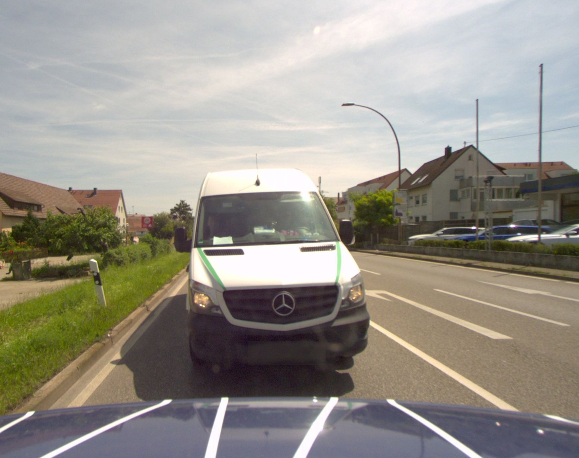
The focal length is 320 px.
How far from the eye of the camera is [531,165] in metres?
74.8

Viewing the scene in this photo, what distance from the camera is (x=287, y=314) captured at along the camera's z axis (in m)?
2.92

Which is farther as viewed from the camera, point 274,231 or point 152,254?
point 152,254

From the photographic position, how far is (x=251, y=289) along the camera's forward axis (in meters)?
3.09

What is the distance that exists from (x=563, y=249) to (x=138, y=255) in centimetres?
1792

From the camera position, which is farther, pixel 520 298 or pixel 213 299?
pixel 520 298

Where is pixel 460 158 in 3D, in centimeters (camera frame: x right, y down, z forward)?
(2007, -860, 4552)

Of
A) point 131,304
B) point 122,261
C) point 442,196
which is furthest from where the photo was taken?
point 442,196

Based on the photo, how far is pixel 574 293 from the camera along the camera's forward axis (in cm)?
942

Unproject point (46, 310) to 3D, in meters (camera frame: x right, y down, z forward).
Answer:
(-5.88, 1.97, 6.72)

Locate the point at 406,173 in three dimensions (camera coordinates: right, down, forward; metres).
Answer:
(20.87, -10.51, 67.73)

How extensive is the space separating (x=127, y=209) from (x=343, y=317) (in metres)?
77.7

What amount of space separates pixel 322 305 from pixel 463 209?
46549 mm

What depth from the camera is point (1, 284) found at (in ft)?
42.7

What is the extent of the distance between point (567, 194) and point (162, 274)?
27138mm

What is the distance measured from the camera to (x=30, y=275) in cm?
1415

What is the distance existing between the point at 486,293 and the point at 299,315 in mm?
7778

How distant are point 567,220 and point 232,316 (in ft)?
97.6

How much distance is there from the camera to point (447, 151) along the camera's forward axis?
160 ft

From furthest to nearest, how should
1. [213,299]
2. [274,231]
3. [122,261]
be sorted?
1. [122,261]
2. [274,231]
3. [213,299]

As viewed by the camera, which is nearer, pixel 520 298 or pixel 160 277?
pixel 520 298

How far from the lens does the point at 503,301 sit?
7.98 m

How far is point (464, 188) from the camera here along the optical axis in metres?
45.1
